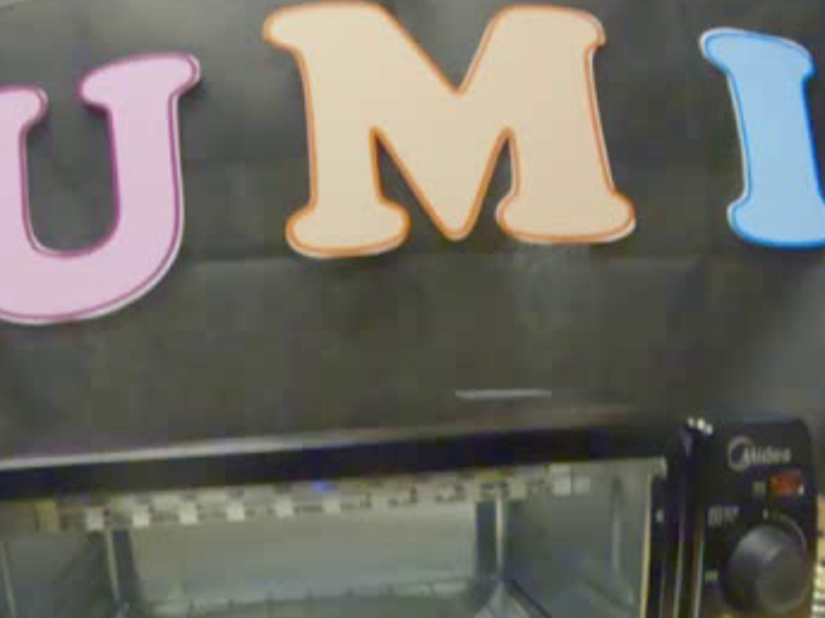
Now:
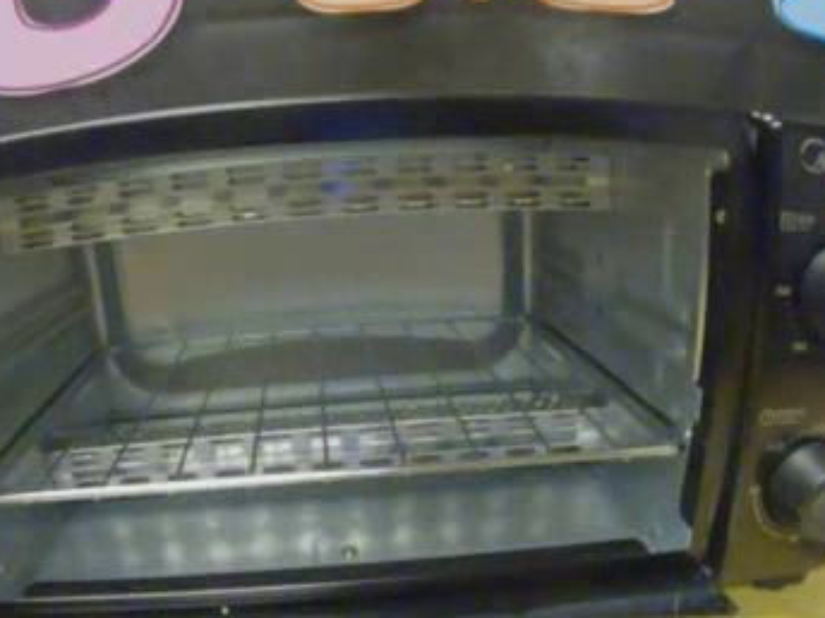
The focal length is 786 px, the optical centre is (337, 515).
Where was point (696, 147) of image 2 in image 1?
[639, 458]
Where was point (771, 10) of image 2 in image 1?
[724, 221]
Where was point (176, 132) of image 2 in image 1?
[197, 461]
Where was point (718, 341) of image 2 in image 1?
out of view
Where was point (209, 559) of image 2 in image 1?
out of view
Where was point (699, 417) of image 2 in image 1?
out of view
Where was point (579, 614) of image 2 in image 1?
out of view
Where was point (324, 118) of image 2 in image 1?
[331, 455]
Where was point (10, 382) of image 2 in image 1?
out of view
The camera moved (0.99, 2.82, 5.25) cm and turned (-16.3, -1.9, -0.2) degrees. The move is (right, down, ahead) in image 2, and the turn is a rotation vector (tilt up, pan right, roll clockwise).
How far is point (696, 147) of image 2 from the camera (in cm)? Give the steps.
Match in image 1: (639, 458)
Lens distortion: too large to triangulate
Depth by eye: about 18.8 cm
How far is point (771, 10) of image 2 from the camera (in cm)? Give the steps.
Match in image 1: (724, 221)
Lens distortion: too large to triangulate
Depth by eye: about 53.0 cm
